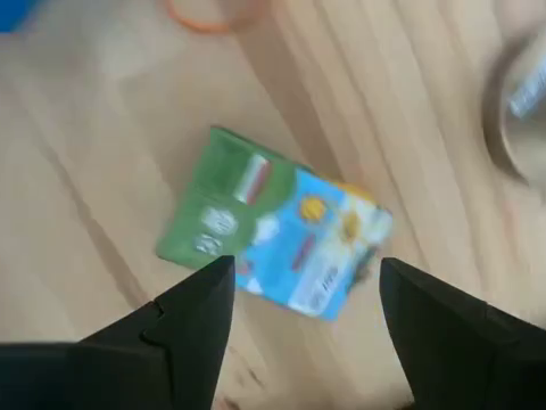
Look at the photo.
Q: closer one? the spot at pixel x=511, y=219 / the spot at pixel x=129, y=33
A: spot at pixel x=129, y=33
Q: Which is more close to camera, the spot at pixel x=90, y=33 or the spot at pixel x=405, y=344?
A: spot at pixel x=405, y=344
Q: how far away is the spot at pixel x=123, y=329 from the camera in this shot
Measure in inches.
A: 2.5
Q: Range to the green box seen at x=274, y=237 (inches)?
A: 7.5
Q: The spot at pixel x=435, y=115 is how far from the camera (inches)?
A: 8.4
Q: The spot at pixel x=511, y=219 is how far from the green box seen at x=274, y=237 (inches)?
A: 6.2
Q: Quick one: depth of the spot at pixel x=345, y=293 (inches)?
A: 7.9
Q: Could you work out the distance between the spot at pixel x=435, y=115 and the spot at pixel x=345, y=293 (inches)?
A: 4.5
